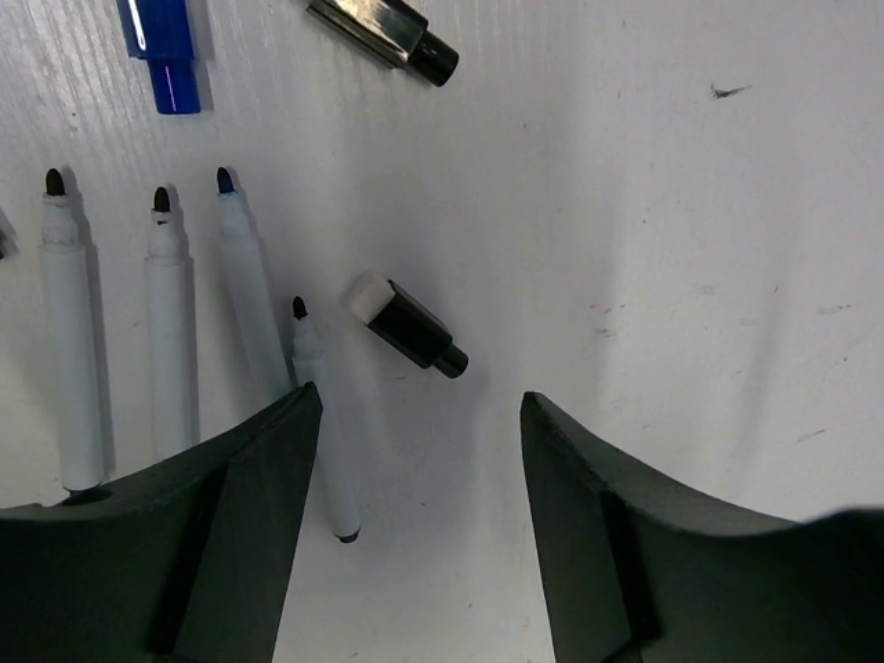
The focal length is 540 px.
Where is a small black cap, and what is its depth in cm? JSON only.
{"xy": [434, 58], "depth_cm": 12.3}
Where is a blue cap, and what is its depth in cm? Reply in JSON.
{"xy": [155, 24], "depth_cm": 10.3}
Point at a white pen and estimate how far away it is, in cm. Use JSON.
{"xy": [62, 254], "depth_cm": 12.2}
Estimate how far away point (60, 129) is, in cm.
11.6
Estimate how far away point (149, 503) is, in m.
0.071
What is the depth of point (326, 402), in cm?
16.4
